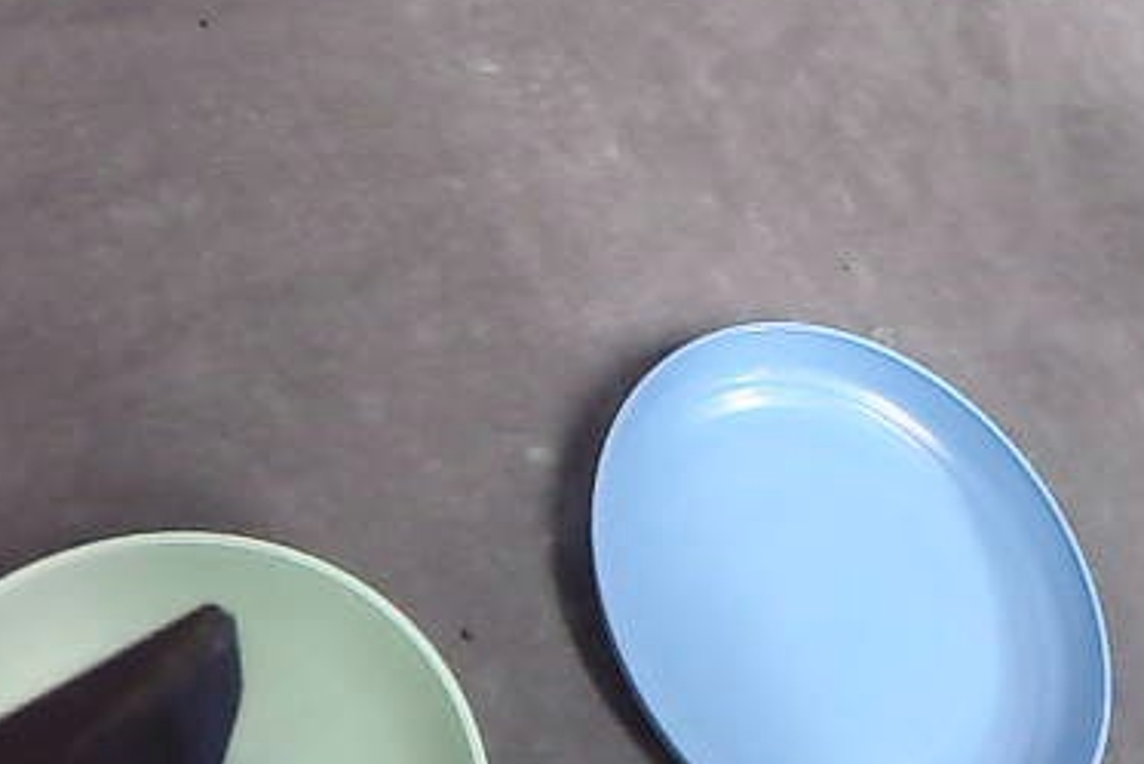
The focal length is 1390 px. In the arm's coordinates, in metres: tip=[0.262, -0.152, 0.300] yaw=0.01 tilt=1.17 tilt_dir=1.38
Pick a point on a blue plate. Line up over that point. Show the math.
Blue plate: pixel (848, 593)
Spot straight below the gripper: below the picture
Error right in the picture: about 0.158 m
Error up in the picture: about 0.199 m
Picture right, in the arm's axes = (cos(yaw), sin(yaw)) = (cos(0.01), sin(0.01)) = (1.000, 0.010)
Picture up, in the arm's axes = (-sin(yaw), cos(yaw)) = (-0.010, 1.000)
Move = error right * picture right + error up * picture up = 0.158 * (1.000, 0.010) + 0.199 * (-0.010, 1.000) = (0.156, 0.201) m
Target = tip + move = (0.262, -0.152) + (0.156, 0.201) = (0.418, 0.049) m
Length of the move = sqrt(0.156^2 + 0.201^2) = 0.254 m
Lined up to begin with (within 0.02 m)? 0.254 >= 0.02, so no
